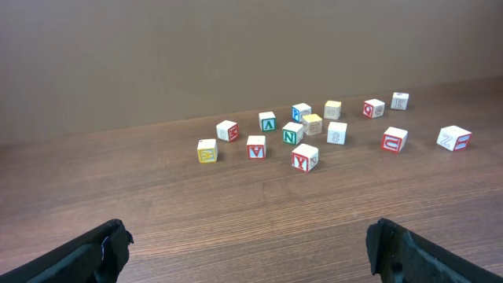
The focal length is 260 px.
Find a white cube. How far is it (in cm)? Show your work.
Pixel: (454, 137)
Opposite edges: (449, 149), (458, 126)
Apparent size = sqrt((458 - 449)^2 + (149 - 126)^2) = 25 px
Actual size: about 4.2 cm
Distance = focal length * actual size / apparent size = 260 * 4.2 / 25 = 43.7 cm
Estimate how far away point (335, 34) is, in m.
0.579
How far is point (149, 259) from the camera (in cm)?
28.5
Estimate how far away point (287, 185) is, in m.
0.377
